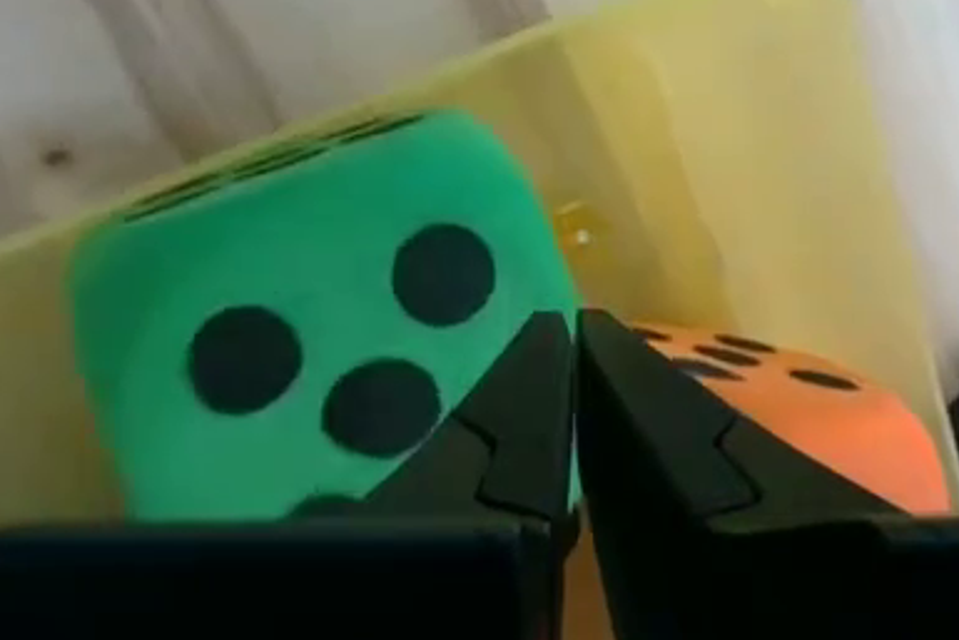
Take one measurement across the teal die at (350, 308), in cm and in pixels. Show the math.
Actual size ~ 7.5 cm
Edges: (95, 414), (549, 227)
Apparent size = sqrt((549 - 95)**2 + (414 - 227)**2) = 491 px
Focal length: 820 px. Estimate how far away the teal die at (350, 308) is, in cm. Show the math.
Depth = focal length * actual size / apparent size = 820 * 7.5 / 491 = 12.5 cm
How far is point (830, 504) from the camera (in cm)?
6.1
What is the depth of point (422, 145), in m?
0.131
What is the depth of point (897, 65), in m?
0.259
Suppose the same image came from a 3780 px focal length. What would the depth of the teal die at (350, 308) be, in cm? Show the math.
Depth = focal length * actual size / apparent size = 3780 * 7.5 / 491 = 57.7 cm
